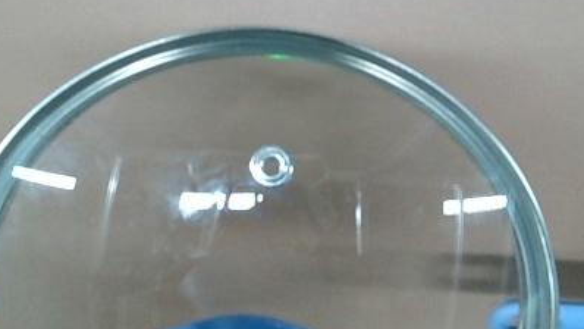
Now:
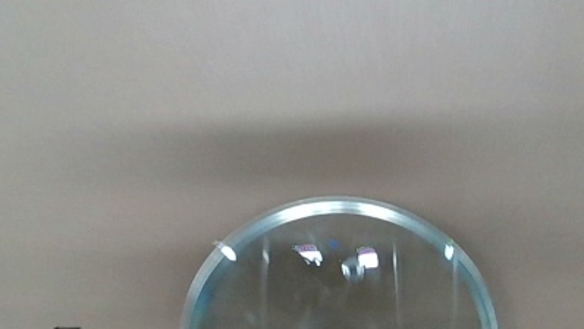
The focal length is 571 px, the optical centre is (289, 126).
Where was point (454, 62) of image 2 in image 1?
[270, 23]
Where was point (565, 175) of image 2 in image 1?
[352, 122]
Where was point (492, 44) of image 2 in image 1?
[301, 12]
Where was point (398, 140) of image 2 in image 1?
[222, 82]
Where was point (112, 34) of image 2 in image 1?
out of view
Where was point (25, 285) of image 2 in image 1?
out of view
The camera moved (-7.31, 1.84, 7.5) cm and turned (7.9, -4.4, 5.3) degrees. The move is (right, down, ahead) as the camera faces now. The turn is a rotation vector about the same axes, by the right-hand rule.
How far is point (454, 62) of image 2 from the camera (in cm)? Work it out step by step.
In image 1: (270, 23)
Lens distortion: small
Without the rotation = (270, 23) rotated by (-7.9, 4.4, -5.3) degrees = (308, 103)
Disparity in x = 308 − 454 = -146 px
Pixels from centre = 308 − 289 = 19 px
Depth = (focal length × move right − pixels from centre × move ahead) ÷ disparity = (571 × (-7.31) − 19 × 7.5) ÷ (-146) = (-4174.01 − 142.5) ÷ (-146) = -4316.51 ÷ (-146) = 29.6 cm
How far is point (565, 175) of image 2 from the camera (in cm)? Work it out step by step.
In image 1: (352, 122)
Lens distortion: small
Without the rotation = (352, 122) rotated by (-7.9, 4.4, -5.3) degrees = (401, 193)
Disparity in x = 401 − 565 = -164 px
Pixels from centre = 401 − 289 = 112 px
Depth = (focal length × move right − pixels from centre × move ahead) ÷ disparity = (571 × (-7.31) − 112 × 7.5) ÷ (-164) = (-4174.01 − 840) ÷ (-164) = -5014.01 ÷ (-164) = 30.6 cm
